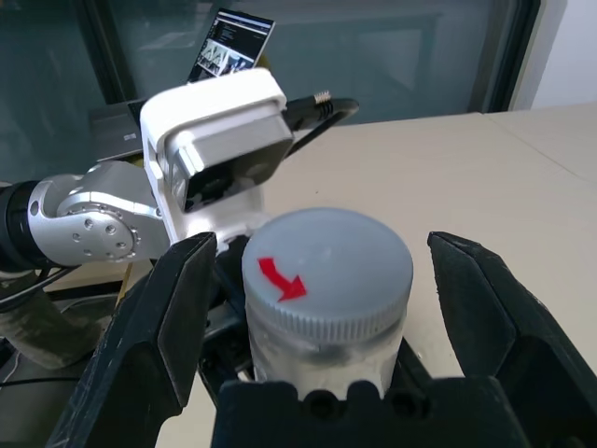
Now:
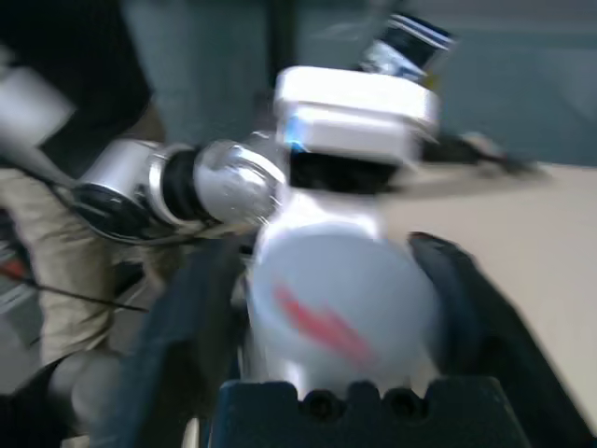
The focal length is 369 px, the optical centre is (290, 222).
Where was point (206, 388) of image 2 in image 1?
on the gripper
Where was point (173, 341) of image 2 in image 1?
on the gripper
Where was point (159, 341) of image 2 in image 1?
on the gripper
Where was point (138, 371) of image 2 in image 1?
on the gripper
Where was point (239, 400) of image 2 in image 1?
on the gripper
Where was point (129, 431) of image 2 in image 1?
on the gripper
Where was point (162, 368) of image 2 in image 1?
on the gripper
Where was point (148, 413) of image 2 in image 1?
on the gripper
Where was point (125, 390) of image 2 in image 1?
on the gripper
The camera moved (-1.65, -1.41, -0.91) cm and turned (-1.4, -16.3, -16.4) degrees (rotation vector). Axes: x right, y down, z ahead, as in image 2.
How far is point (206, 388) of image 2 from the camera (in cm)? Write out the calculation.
In image 1: it moves with the camera, so can't triangulate
Estimated depth ≈ 8.1 cm
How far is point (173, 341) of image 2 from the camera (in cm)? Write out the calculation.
In image 1: it moves with the camera, so can't triangulate
Estimated depth ≈ 7.5 cm
